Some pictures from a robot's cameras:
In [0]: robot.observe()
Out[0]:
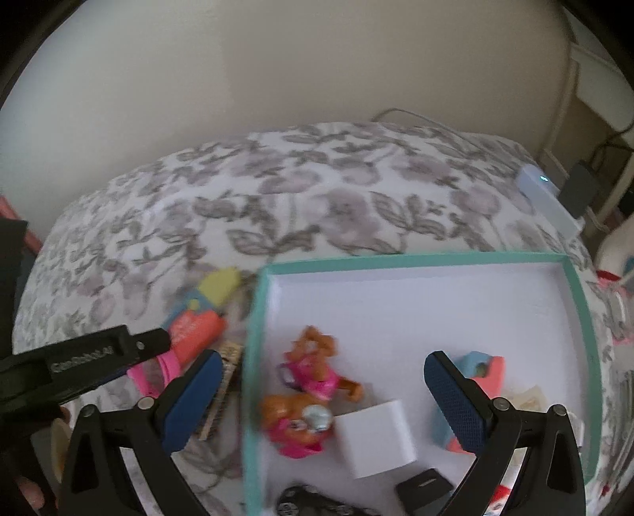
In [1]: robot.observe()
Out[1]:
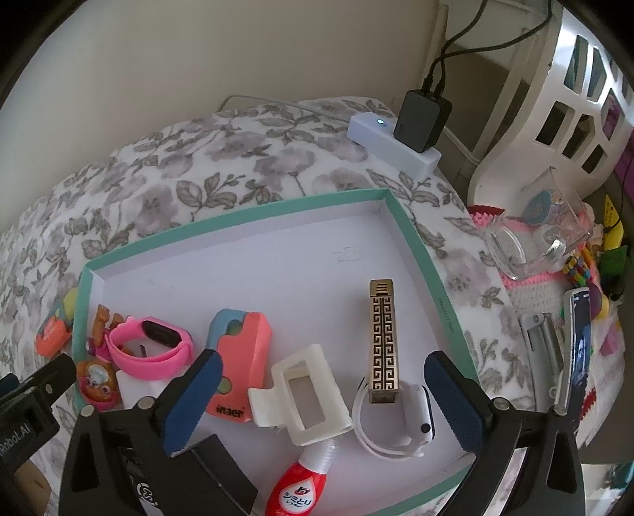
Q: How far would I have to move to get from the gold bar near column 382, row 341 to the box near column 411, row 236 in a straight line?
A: 95 millimeters.
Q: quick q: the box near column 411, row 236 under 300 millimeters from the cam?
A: Yep.
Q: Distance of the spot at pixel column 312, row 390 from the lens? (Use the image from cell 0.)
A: 132 millimeters.
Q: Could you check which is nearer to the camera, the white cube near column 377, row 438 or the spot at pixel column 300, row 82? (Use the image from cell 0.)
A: The white cube near column 377, row 438.
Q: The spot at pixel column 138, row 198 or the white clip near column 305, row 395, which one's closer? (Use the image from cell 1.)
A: The white clip near column 305, row 395.
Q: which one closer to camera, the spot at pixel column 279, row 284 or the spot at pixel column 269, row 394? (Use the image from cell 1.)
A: The spot at pixel column 269, row 394.
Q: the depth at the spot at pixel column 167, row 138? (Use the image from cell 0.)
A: 370 millimeters.
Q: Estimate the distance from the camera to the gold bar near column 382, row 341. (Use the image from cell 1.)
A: 133 millimeters.
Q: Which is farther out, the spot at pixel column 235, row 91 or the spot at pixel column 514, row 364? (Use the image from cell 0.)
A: The spot at pixel column 235, row 91.
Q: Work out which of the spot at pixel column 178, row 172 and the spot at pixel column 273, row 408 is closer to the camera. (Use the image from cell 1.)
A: The spot at pixel column 273, row 408.
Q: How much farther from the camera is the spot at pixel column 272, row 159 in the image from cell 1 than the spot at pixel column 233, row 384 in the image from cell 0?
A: 82 millimeters.
